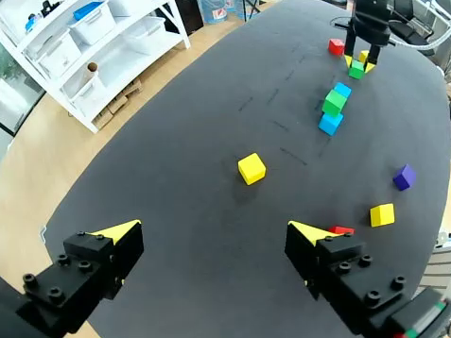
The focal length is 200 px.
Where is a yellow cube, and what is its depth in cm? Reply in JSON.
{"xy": [251, 166], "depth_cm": 27.7}
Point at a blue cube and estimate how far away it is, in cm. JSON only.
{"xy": [329, 124], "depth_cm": 28.5}
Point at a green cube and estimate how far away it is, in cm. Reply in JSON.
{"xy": [335, 100], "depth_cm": 26.4}
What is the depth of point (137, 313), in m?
0.229
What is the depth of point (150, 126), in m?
0.382
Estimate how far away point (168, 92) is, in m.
0.413
